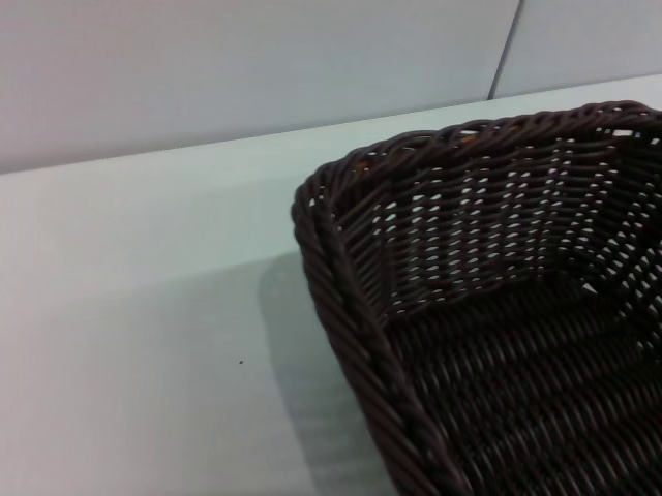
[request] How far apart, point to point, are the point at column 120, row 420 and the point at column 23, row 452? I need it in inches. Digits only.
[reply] 1.9
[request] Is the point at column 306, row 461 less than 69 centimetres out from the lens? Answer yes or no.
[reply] Yes.
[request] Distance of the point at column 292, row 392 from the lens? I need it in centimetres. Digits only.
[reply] 35.8
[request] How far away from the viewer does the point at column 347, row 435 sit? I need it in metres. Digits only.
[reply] 0.343
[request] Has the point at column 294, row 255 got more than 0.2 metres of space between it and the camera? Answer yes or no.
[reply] Yes.
